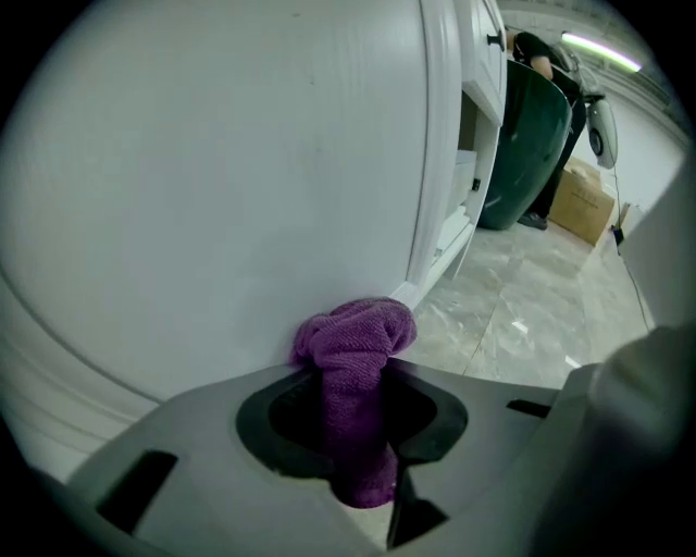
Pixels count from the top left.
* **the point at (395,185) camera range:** 8.4 centimetres
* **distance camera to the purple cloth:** 8.3 centimetres
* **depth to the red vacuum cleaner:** Not in the image
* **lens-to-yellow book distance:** Not in this picture
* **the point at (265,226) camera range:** 5.0 centimetres
